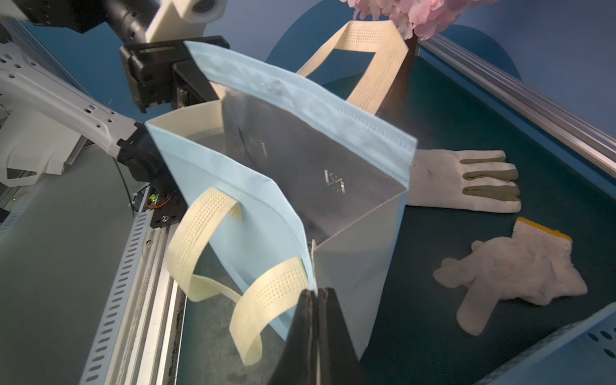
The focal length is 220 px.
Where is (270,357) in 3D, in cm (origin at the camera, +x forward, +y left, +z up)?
(30.3, 5.2, -23.2)

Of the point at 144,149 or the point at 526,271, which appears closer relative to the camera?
the point at 526,271

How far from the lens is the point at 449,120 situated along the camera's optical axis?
1.735 ft

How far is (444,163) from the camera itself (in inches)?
17.28

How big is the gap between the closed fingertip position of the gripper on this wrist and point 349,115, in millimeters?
92

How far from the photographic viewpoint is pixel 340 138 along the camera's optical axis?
0.454 feet

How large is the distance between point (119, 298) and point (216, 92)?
16.54 inches

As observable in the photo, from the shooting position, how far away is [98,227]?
0.497 meters

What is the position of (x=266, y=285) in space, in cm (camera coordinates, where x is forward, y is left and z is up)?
(12.3, 2.4, -5.6)

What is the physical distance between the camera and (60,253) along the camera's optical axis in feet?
1.539

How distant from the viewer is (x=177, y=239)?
0.482 feet

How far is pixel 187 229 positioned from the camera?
0.485 ft

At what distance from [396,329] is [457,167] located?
1.007 ft

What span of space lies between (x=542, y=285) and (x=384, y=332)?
219mm

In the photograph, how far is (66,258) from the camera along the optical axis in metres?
0.459

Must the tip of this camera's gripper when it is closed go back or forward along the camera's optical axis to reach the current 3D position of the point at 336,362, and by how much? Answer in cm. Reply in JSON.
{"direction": "back", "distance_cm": 3.6}

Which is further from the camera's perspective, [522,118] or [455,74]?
[455,74]

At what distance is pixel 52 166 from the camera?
64.0 centimetres

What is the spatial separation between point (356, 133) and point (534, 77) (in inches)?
21.56

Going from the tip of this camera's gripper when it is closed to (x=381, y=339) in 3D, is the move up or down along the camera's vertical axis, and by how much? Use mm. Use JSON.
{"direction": "down", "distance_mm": 151}

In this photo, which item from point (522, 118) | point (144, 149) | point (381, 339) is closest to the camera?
point (381, 339)

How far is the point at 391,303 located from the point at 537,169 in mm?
376

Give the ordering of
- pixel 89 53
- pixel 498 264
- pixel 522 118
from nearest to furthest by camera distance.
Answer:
1. pixel 498 264
2. pixel 522 118
3. pixel 89 53

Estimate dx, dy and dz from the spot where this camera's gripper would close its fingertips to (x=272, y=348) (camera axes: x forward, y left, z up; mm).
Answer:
(213, 52, -173)

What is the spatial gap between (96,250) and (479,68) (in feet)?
3.060

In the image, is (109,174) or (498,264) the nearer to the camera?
(498,264)

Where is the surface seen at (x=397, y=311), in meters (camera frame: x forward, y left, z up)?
(0.310, -0.128, -0.176)
